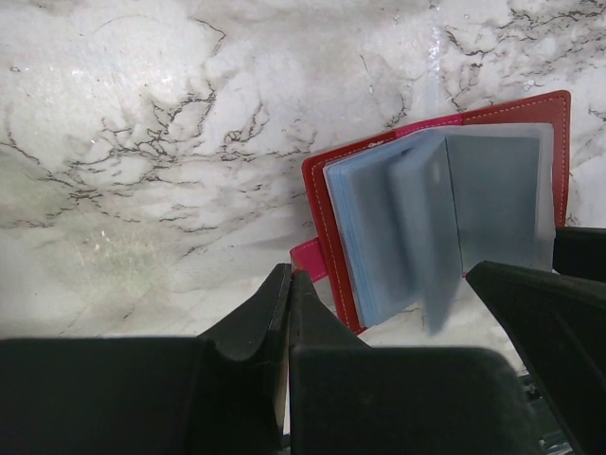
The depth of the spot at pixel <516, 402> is 30 millimetres.
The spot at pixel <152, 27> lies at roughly 169 millimetres from the camera.
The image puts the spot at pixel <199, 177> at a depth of 193 millimetres.
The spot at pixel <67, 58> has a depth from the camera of 165 millimetres.
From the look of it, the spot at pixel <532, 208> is 171 millimetres from the camera.
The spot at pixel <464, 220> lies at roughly 192 millimetres from the camera.
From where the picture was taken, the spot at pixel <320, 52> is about 187 millimetres away.
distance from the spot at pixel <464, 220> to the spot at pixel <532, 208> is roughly 32 millimetres
